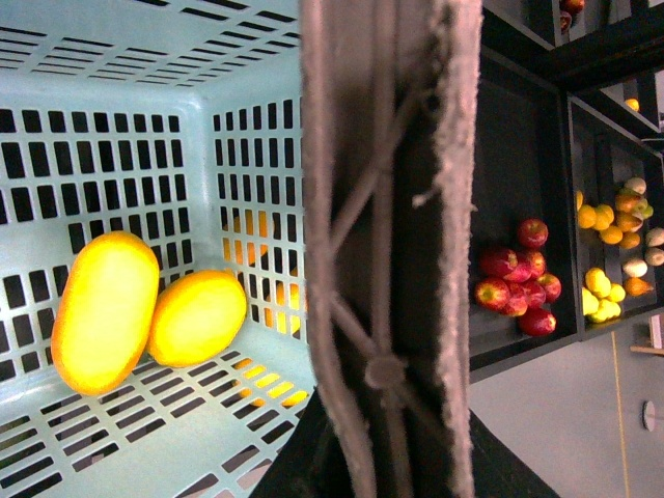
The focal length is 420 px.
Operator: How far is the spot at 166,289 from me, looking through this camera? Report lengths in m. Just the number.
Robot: 0.307
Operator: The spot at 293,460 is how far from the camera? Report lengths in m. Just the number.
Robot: 0.078
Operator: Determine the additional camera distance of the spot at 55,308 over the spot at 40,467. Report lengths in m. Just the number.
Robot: 0.046
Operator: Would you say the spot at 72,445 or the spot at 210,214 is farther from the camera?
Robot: spot at 210,214
